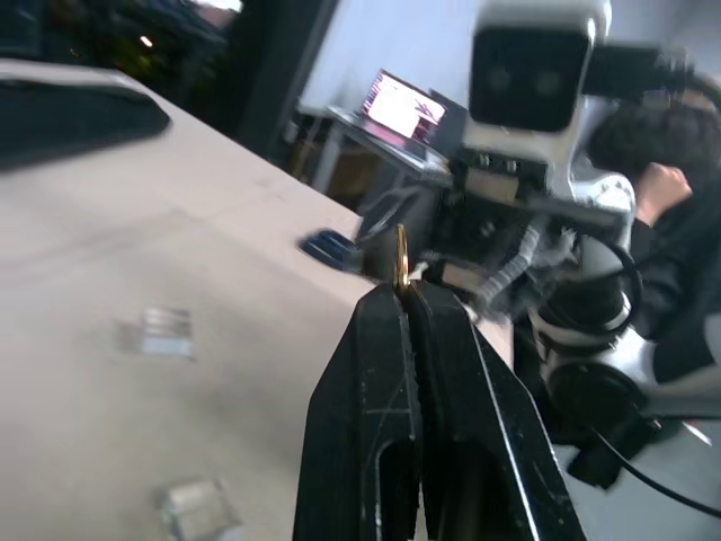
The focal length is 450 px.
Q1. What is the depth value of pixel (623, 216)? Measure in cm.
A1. Approximately 15.6 cm.

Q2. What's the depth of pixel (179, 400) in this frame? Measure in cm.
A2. Approximately 28.1 cm.

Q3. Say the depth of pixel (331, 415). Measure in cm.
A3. Approximately 6.2 cm.

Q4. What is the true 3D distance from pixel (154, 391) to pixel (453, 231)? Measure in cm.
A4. Approximately 21.6 cm.

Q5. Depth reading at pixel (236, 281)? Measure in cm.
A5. Approximately 41.5 cm.

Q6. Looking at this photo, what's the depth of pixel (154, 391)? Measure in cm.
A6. Approximately 27.8 cm.

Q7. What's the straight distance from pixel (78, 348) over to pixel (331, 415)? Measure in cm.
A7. Approximately 27.9 cm.

